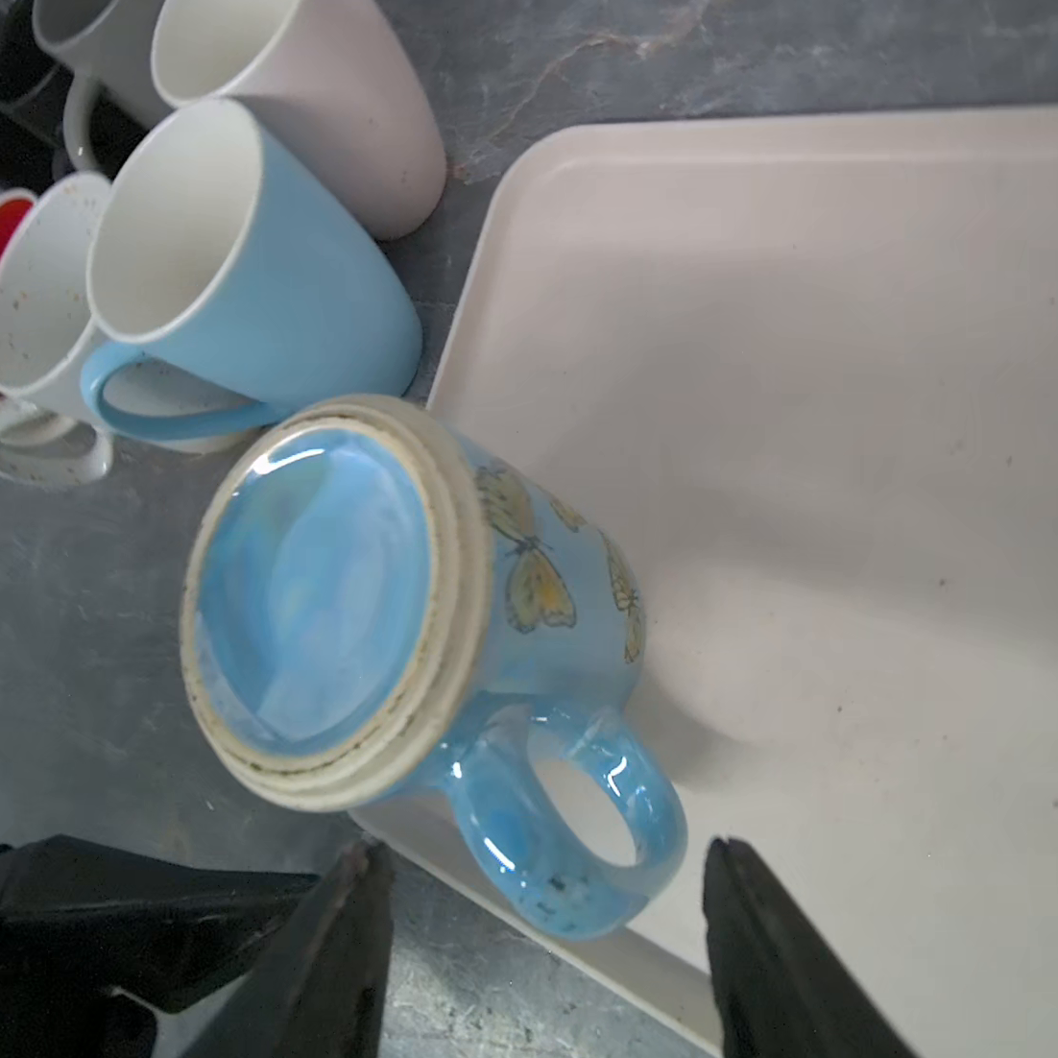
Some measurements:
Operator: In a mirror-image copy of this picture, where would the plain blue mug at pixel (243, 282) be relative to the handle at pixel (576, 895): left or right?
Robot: right
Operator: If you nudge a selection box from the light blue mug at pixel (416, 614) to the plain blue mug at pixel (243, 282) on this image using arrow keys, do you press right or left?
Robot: left
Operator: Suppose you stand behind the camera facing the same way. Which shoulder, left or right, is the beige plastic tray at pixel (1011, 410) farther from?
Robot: left
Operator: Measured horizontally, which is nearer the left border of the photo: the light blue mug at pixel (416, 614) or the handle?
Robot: the light blue mug
